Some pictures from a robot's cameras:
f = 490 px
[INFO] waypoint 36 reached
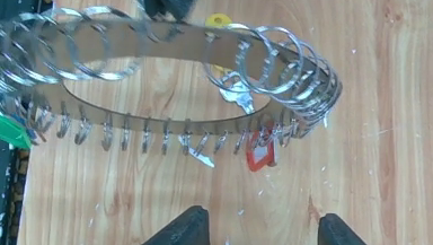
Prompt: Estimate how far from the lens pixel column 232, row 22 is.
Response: 40 centimetres.

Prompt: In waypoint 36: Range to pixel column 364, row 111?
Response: 39 centimetres.

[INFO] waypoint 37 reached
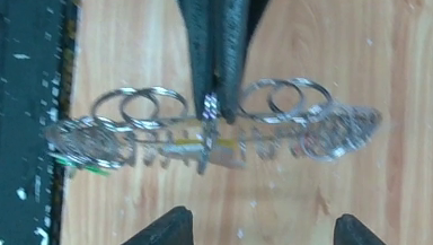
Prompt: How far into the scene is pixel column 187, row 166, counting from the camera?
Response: 39 centimetres.

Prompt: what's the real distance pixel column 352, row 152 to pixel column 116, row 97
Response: 20 centimetres.

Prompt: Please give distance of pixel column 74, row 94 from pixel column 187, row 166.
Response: 10 centimetres.

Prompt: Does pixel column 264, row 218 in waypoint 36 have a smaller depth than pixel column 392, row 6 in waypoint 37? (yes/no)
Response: Yes.

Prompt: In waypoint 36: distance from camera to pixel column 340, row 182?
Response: 37 centimetres.

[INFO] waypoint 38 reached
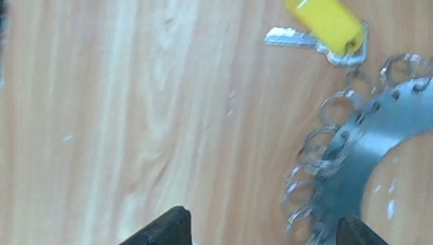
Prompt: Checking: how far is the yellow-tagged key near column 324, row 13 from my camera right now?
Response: 25 centimetres.

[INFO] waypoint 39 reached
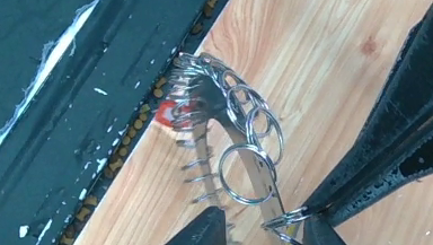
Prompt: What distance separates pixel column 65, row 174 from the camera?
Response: 34 centimetres.

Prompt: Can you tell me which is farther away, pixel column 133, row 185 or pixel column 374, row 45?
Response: Pixel column 374, row 45.

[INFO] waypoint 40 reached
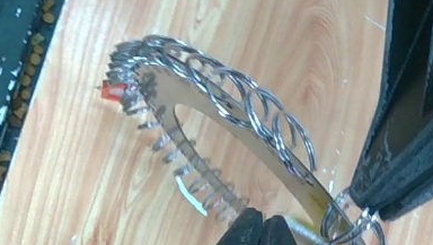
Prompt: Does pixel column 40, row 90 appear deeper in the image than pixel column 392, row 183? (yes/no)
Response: Yes.

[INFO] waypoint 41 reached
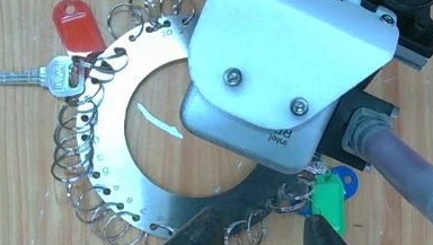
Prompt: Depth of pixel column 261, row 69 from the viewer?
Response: 13 centimetres.

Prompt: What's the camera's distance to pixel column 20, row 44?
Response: 30 centimetres.

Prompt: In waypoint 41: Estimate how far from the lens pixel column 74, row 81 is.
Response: 30 centimetres.

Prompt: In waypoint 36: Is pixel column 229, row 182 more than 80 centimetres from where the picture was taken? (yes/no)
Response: No.

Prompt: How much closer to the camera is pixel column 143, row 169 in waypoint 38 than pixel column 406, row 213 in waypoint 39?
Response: 12 centimetres.

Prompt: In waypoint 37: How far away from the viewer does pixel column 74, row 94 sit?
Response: 40 centimetres.

